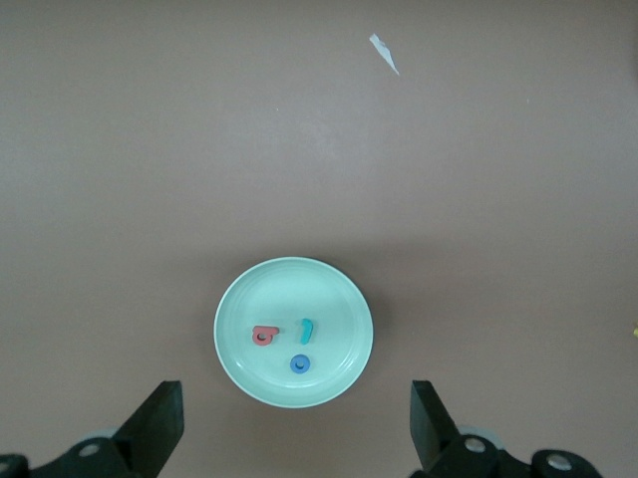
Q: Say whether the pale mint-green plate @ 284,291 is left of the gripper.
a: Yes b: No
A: a
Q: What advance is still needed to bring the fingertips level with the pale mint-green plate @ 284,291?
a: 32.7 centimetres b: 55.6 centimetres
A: a
